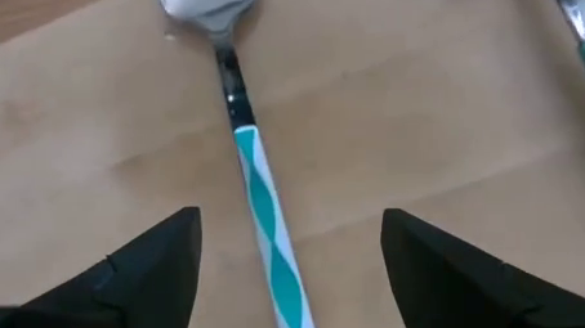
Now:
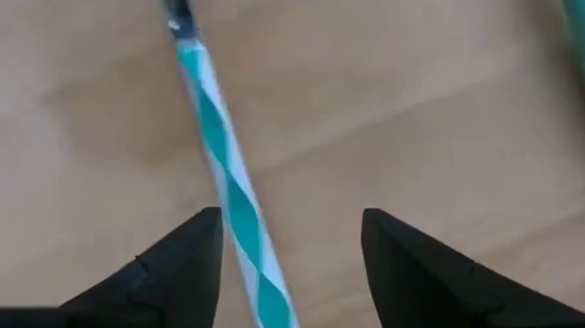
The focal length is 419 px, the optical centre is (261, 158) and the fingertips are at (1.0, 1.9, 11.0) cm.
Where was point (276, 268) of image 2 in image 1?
out of view
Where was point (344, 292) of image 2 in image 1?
out of view
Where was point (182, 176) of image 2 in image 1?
[230, 242]
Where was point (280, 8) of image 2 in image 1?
[329, 93]
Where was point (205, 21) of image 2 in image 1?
[259, 103]
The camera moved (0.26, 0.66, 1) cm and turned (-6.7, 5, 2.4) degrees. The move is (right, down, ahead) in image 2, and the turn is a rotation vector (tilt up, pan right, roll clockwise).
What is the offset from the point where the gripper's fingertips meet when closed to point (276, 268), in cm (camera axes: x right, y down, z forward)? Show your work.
In image 1: out of view, so can't triangulate
Depth ≈ 14.1 cm
Right of the camera = (x - centre x) · depth / focal length = (276 - 261) · 14.1 / 419 = 0.5 cm
Down from the camera = (y - centre y) · depth / focal length = (268 - 158) · 14.1 / 419 = 3.7 cm
From the fingertips = (right, down, depth) - fingertips = (0.5, 3.7, 14.1) - (1.0, 1.9, 11.0) = (-0.5, 1.8, 3.1) cm
Between the fingers? no
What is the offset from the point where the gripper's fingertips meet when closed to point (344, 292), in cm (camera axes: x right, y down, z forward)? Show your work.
In image 1: out of view, so can't triangulate
Depth ≈ 15.2 cm
Right of the camera = (x - centre x) · depth / focal length = (344 - 261) · 15.2 / 419 = 3.0 cm
Down from the camera = (y - centre y) · depth / focal length = (292 - 158) · 15.2 / 419 = 4.9 cm
From the fingertips = (right, down, depth) - fingertips = (3.0, 4.9, 15.2) - (1.0, 1.9, 11.0) = (2.0, 3.0, 4.2) cm
Between the fingers? no
